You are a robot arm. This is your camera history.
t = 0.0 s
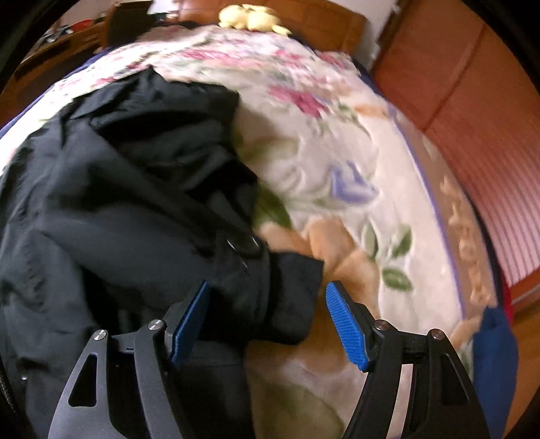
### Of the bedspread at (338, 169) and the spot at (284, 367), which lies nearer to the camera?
the spot at (284, 367)

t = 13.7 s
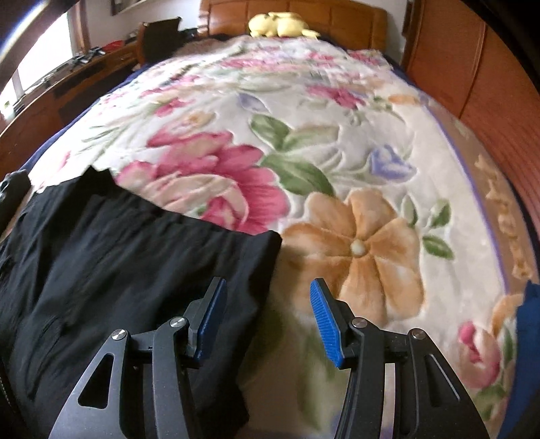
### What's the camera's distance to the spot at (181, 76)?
53.3 centimetres

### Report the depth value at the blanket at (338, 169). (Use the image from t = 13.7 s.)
23.8 centimetres

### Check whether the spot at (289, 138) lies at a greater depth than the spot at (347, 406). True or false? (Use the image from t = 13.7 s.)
true

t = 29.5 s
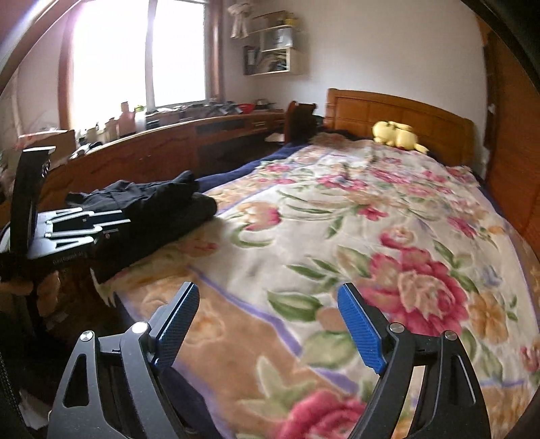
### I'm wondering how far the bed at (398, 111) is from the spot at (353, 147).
56.0 centimetres

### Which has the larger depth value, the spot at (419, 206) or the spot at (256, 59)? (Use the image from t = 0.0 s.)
the spot at (256, 59)

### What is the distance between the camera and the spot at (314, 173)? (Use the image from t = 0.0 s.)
30.4 centimetres

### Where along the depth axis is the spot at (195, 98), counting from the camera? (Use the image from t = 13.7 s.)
37.5 centimetres

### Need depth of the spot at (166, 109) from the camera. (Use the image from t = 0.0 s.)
21.7 centimetres

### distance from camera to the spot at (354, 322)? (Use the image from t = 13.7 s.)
7.6 centimetres

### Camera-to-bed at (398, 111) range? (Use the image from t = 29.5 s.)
124.7 centimetres

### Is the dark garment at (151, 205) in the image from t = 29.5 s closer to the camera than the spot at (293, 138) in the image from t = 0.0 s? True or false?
false

